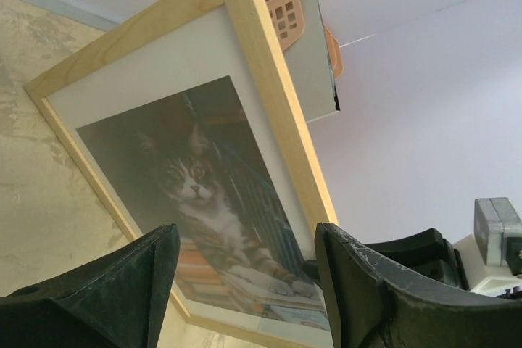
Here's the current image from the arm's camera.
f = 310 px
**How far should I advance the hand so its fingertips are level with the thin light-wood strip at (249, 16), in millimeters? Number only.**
121

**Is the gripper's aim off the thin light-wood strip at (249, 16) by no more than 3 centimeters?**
nope

